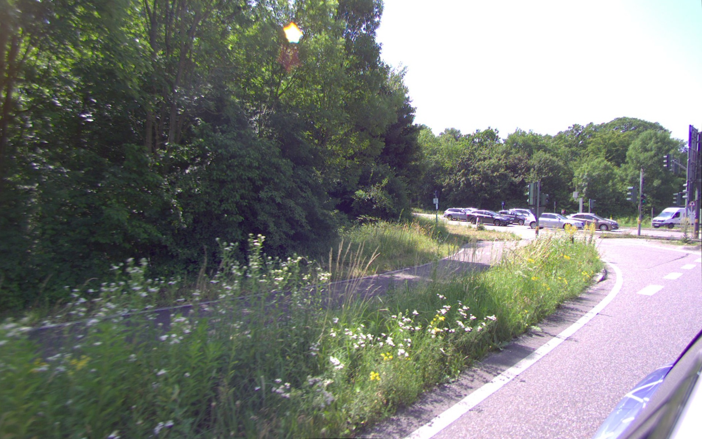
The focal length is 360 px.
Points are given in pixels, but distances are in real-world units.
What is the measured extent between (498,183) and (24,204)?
207ft

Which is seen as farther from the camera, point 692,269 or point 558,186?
point 558,186

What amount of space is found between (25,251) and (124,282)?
163 cm

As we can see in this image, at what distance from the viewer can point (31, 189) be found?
7.02 m

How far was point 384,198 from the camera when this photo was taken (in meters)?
18.0

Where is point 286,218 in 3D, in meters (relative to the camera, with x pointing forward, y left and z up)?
(10.40, 1.71, -0.08)

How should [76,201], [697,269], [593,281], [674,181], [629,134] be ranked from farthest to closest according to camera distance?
[629,134] → [674,181] → [697,269] → [593,281] → [76,201]

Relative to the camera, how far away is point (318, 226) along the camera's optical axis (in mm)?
10620

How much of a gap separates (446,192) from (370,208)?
50.1 metres

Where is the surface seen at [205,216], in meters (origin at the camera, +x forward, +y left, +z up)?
(8.39, 3.25, -0.01)

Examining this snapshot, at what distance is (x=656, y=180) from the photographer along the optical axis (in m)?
55.9

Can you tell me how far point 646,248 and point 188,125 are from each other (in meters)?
20.8

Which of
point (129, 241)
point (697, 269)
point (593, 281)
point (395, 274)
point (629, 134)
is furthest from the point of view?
point (629, 134)

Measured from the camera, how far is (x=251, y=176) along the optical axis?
8623 millimetres

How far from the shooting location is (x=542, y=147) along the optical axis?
64867 millimetres

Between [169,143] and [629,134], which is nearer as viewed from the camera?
[169,143]

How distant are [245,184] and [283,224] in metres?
1.80

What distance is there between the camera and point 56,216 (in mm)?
6707

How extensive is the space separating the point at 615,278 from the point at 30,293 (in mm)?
12048

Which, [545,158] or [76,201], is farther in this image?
[545,158]

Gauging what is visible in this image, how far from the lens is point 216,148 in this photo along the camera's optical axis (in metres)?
7.67

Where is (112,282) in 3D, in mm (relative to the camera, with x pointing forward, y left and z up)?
(7017, 4516, -1244)

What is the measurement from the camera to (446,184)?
211ft
